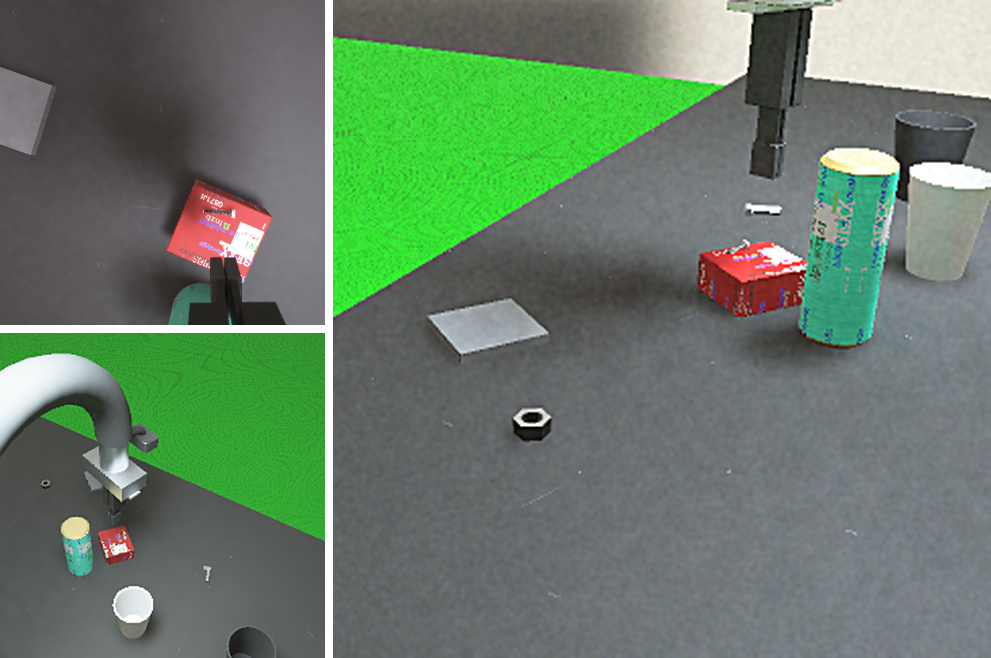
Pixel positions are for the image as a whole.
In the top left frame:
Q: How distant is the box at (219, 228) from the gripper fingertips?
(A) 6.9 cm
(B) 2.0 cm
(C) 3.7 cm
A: (A) 6.9 cm
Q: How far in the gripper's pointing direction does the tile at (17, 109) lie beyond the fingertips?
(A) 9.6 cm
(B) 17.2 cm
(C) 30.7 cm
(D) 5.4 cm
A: (A) 9.6 cm
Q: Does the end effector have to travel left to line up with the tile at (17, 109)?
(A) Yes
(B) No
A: (A) Yes
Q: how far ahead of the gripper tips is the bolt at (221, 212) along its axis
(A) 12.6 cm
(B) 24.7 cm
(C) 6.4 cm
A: (C) 6.4 cm
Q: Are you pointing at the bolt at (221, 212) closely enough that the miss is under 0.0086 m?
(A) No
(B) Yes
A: (A) No
